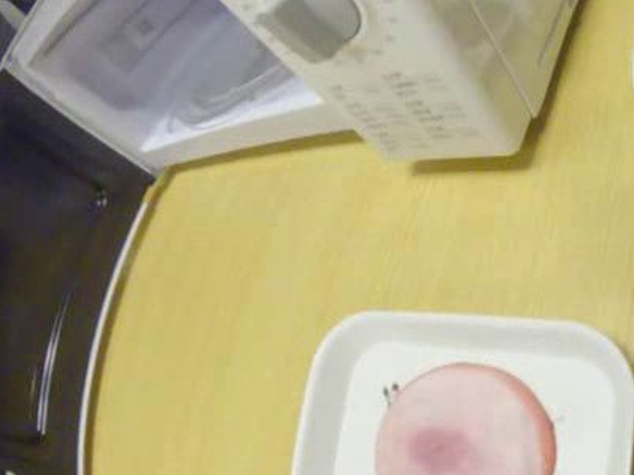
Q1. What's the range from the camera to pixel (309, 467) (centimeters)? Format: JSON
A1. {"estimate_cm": 22.7}

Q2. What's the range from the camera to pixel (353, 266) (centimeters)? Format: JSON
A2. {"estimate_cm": 29.0}

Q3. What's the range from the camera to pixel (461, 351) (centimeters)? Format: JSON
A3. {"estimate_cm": 21.2}

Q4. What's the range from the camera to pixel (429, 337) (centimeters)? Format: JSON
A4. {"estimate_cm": 22.4}

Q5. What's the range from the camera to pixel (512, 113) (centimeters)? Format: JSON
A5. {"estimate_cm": 22.3}

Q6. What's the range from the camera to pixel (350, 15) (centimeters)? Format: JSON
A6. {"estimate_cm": 17.8}

